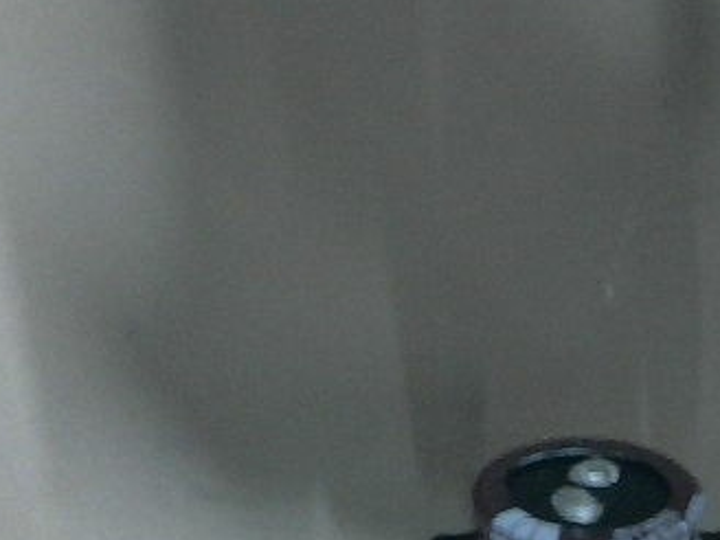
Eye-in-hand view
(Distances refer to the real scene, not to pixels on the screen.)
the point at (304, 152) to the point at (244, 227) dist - 1.5 centimetres
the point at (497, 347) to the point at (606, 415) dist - 2.2 centimetres
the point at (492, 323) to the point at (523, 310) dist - 0.5 centimetres
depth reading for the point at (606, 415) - 16.8 centimetres
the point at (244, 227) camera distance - 16.4 centimetres
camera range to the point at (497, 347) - 16.6 centimetres
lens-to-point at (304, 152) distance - 16.0 centimetres
